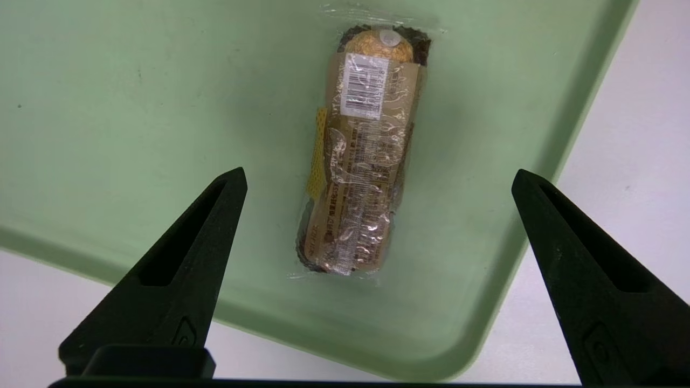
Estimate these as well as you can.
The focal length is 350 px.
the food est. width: 4 centimeters
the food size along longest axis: 11 centimeters
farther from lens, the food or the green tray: the green tray
